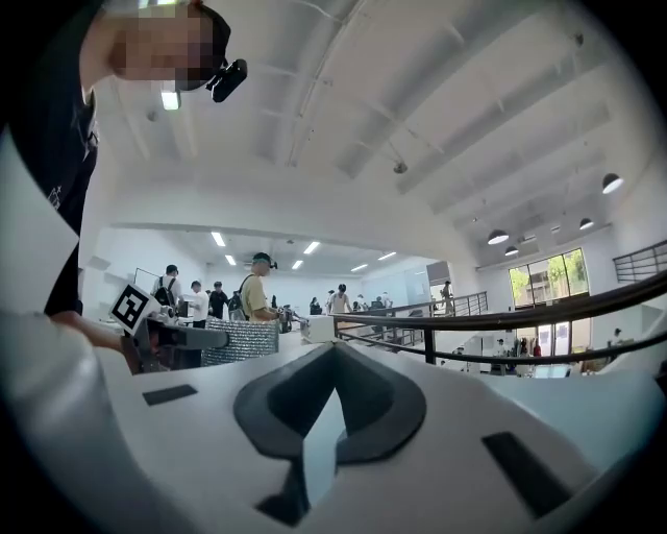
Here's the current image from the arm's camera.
What depth does the camera see point [445, 341] at (metres)? -> About 2.98 m.
From the camera, how far is point [231, 337] (metres)? -> Approximately 0.21 m.
distance from point [414, 248] to point [418, 209] (metres)? -> Roughly 1.33 m.
